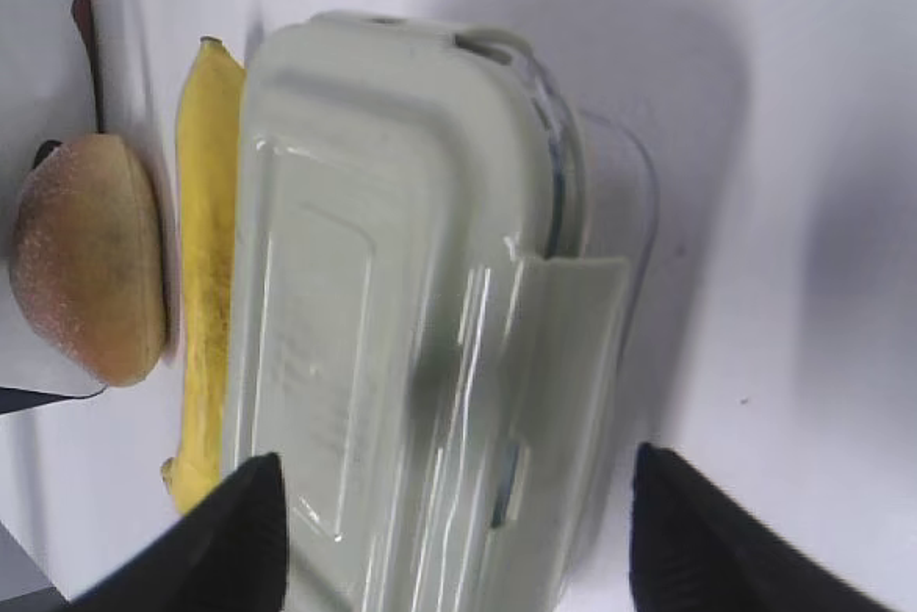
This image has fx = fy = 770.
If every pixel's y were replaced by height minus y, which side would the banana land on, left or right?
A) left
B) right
A) left

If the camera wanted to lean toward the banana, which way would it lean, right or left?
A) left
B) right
A) left

